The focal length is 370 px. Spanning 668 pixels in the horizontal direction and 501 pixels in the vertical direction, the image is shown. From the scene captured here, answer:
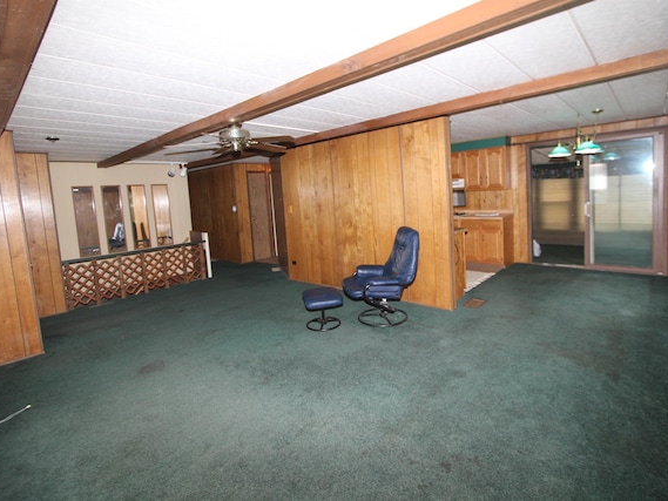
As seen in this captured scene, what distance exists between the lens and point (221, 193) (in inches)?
363

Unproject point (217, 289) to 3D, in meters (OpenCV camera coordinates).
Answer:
(-1.99, 0.67, 6.35)

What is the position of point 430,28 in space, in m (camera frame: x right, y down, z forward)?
(0.53, -1.22, 2.00)

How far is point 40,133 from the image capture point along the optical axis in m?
4.19

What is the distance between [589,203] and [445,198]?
347 cm

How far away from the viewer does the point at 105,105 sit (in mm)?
3240

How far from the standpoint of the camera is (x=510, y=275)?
5991mm

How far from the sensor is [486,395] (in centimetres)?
258

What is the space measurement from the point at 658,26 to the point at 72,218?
782 centimetres

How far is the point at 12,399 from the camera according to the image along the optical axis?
9.91ft

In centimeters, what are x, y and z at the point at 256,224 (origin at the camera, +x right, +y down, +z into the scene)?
(-192, -64, 921)

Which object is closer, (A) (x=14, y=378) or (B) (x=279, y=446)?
(B) (x=279, y=446)

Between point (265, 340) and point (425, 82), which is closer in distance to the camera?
point (425, 82)

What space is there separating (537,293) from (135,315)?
5512 mm

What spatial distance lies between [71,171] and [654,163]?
31.2 ft

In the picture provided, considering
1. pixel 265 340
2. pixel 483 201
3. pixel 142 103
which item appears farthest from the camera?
pixel 483 201

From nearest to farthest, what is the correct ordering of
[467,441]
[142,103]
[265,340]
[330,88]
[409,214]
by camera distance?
[467,441] → [330,88] → [142,103] → [265,340] → [409,214]

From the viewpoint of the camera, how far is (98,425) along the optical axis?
8.44 feet

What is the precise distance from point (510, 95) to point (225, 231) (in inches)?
293

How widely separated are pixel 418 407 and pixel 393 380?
391mm

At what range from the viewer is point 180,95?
3088 mm

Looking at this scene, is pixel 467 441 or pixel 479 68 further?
pixel 479 68

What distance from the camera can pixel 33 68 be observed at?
7.81ft
